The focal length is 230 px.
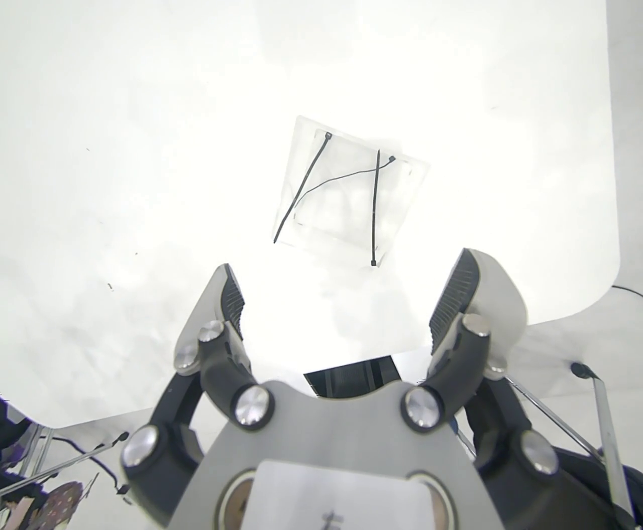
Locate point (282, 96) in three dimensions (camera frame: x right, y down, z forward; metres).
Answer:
(-0.046, -0.119, 0.175)

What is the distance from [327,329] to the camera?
0.866 ft

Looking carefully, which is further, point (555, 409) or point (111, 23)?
point (555, 409)

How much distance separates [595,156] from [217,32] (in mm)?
289

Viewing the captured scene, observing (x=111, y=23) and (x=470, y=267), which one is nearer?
(x=470, y=267)

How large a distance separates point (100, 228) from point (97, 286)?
3.69 inches

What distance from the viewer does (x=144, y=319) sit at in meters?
0.303

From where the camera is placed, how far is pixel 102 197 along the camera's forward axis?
23.5 centimetres

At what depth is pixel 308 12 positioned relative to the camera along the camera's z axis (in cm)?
15.3

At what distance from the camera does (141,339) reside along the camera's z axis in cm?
31.9

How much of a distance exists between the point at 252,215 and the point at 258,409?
7.55 inches

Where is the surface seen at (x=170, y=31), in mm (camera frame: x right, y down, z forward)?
(-129, -163, 168)

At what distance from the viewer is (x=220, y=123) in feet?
0.623

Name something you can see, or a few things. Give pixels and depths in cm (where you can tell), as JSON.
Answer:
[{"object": "clear square tray", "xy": [402, 210]}, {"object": "smooth white desk", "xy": [151, 151], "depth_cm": 20.8}]

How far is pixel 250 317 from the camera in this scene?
0.275 m

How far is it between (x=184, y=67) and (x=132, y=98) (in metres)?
0.059

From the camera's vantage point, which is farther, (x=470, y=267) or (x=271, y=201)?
(x=271, y=201)

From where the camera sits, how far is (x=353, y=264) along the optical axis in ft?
0.737
